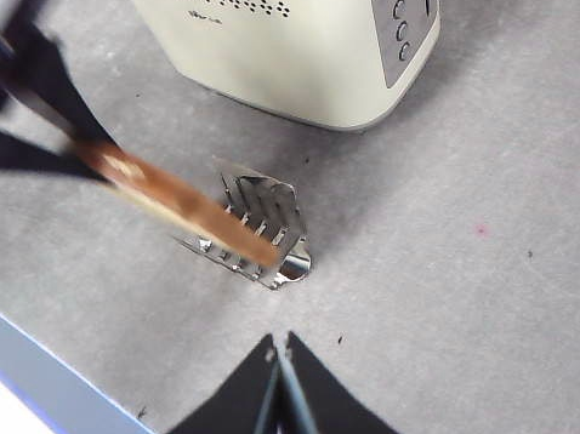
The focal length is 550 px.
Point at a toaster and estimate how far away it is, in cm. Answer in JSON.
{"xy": [317, 38], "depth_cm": 36.6}
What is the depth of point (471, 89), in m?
0.460
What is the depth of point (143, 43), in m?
0.607
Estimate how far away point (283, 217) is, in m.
0.452
